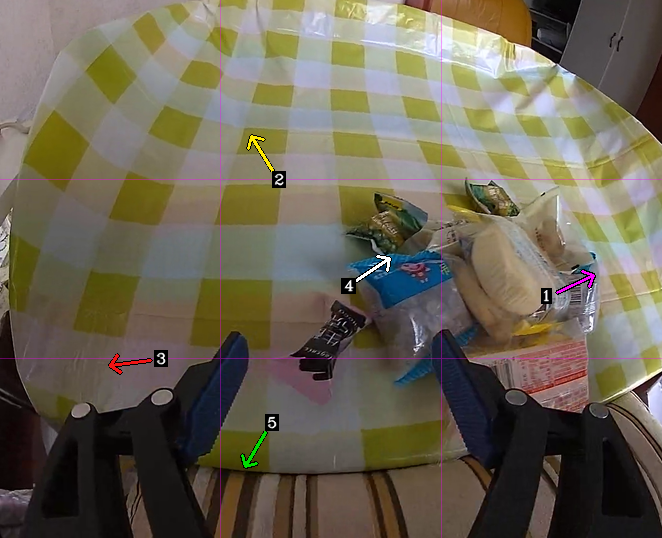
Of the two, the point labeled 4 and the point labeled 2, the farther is the point labeled 2.
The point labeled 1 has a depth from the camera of 19.2 cm.
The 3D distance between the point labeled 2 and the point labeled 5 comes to 34.2 cm.
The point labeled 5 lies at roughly 15.6 cm from the camera.
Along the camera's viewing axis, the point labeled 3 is 17.3 cm out.
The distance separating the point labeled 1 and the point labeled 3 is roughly 39.2 cm.
